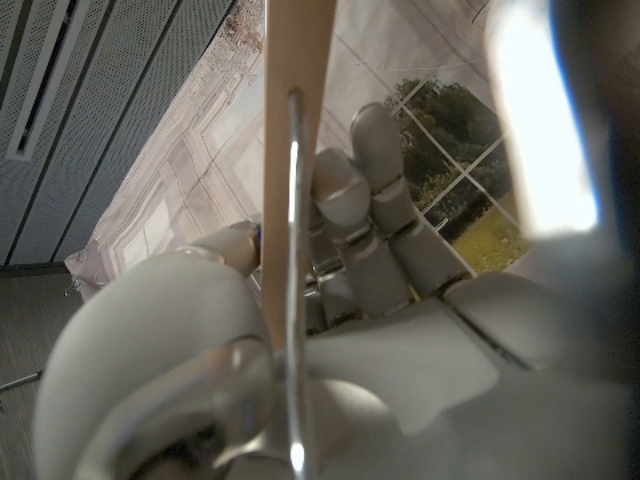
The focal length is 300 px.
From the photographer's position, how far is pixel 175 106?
2.266 feet

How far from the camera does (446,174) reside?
434mm

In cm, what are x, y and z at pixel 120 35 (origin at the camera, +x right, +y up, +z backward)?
(-77.8, 73.2, -115.0)

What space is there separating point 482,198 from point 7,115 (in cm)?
162.7

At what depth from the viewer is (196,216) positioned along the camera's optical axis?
0.59m

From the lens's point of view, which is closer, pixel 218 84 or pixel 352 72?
pixel 352 72

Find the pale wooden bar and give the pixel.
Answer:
[282, 159]

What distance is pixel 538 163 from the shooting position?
39.7 centimetres

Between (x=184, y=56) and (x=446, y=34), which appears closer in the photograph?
(x=446, y=34)

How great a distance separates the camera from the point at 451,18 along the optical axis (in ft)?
1.42

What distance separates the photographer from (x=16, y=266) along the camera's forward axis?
5.259ft

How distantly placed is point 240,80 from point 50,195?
4.744 ft

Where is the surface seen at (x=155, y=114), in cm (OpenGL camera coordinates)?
(-82.1, 57.5, -146.4)

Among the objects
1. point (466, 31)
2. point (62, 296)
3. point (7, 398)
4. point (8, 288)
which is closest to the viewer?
point (466, 31)

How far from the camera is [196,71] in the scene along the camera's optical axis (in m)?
0.67

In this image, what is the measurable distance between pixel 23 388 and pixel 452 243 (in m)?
1.92

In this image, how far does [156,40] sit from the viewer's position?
1.24m

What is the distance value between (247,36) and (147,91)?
1.03m
